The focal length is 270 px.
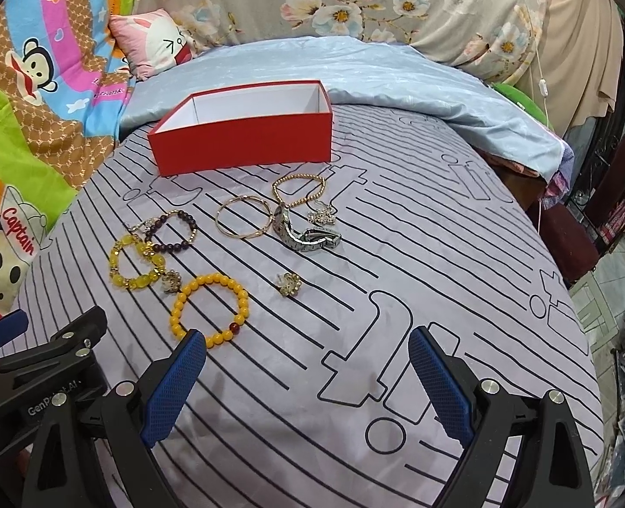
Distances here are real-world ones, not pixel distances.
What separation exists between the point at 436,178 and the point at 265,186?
0.686ft

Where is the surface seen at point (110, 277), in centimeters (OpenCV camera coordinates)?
(-19.8, 2.2, 20.8)

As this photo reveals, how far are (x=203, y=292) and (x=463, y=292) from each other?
216mm

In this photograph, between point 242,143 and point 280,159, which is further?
point 280,159

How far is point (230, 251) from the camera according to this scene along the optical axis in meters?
0.231

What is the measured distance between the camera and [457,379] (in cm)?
7.1

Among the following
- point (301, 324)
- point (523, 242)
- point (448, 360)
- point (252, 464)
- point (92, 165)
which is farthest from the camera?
point (92, 165)

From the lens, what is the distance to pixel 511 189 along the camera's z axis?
1.777 ft

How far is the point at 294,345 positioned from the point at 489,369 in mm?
148

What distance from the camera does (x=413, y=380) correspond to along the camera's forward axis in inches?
6.18

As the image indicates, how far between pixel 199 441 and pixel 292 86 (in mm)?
482

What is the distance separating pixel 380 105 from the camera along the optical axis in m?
0.464

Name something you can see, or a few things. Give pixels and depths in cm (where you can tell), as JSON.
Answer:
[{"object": "yellow bead bracelet", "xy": [116, 266]}, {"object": "silver watch", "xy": [306, 237], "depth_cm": 23.3}, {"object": "dark bead bracelet", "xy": [172, 245]}, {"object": "cluttered floor", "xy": [610, 293]}, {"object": "pale blue quilt", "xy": [393, 76], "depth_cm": 56.4}, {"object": "open red box", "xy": [245, 141], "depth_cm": 28.7}]

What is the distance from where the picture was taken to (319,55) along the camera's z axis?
0.760 m

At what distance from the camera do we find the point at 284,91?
39.6cm

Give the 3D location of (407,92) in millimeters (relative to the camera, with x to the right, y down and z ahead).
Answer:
(206, -348, 477)

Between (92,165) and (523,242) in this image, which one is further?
(92,165)

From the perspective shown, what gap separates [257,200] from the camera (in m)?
0.273
